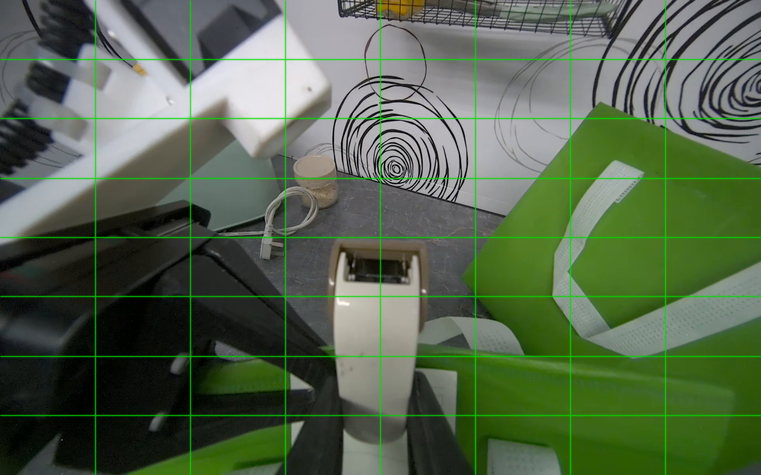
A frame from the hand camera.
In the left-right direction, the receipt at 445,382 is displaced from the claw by 1.1 inches to the right.
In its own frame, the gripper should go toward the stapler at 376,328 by 0.0 inches to the right and 1.5 inches up.
